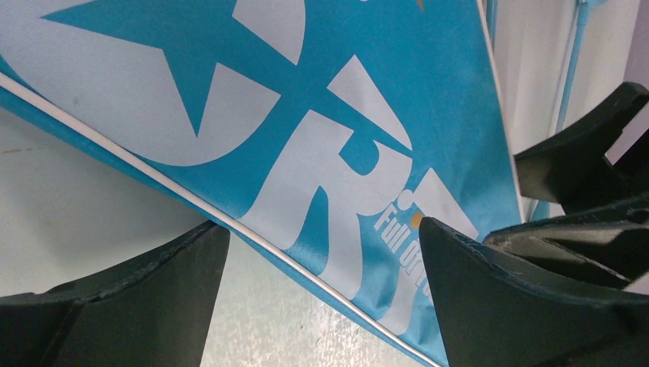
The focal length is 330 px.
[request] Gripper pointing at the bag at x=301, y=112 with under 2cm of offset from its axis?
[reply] nope
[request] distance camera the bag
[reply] 14.9cm
